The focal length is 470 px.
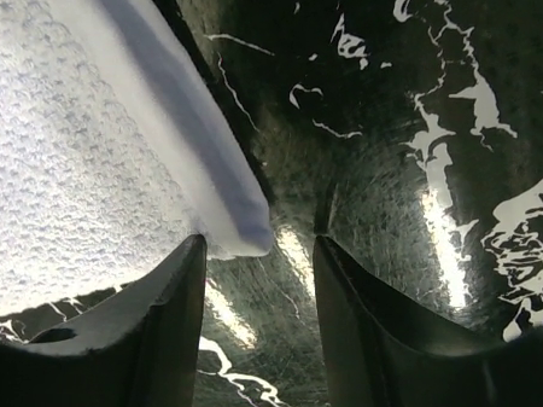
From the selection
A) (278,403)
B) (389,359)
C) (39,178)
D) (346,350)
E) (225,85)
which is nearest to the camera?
(389,359)

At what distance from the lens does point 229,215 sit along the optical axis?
0.476 feet

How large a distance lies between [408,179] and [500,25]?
47mm

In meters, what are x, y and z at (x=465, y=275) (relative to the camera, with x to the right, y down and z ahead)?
(0.066, 0.025, 0.163)

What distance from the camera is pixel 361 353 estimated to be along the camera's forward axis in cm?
8.1

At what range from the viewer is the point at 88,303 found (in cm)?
18.8

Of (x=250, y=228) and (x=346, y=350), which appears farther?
(x=250, y=228)

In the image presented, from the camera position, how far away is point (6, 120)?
129 mm

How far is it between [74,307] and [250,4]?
144 millimetres

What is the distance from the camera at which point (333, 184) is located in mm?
140

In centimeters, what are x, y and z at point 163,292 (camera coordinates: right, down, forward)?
(-2.3, 1.9, 9.9)

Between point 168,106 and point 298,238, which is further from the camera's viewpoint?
point 298,238

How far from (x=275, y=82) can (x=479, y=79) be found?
0.050 meters

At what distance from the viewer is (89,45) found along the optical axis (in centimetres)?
11.2

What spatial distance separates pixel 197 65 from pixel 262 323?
4.35 inches

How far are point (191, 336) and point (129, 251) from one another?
5.1 centimetres

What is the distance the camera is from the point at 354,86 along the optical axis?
0.388 feet

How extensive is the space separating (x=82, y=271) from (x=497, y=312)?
0.152 metres

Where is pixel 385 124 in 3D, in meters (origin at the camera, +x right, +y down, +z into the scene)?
(0.030, -0.021, 0.125)

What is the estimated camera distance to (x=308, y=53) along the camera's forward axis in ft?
0.371

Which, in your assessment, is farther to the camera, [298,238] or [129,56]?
[298,238]

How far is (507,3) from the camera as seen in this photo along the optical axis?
0.334 feet

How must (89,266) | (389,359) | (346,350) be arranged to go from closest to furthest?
(389,359) → (346,350) → (89,266)
